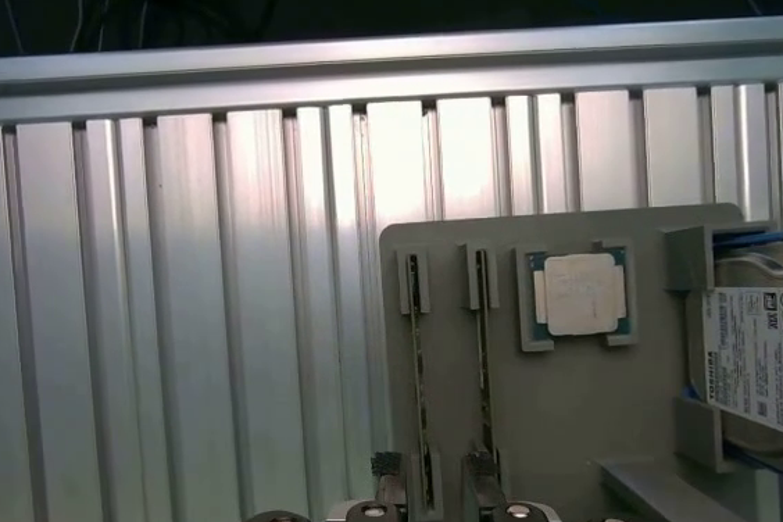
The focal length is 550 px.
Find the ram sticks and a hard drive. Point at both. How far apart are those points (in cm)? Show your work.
Ram sticks: at (417, 393), depth ≈ 30.3 cm
Hard drive: at (767, 365), depth ≈ 23.8 cm
Difference in the image plane ≈ 15.4 cm
Depth difference = 30.3 - 23.8 = 6.5 cm
Distance = √(difference in the image plane² + depth difference²) = √(15.4² + 6.5²) = 16.7 cm
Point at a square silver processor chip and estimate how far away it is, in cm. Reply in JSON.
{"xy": [582, 293], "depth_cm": 29.4}
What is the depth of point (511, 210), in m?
0.314
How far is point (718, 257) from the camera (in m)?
0.272
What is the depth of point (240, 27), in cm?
113.1
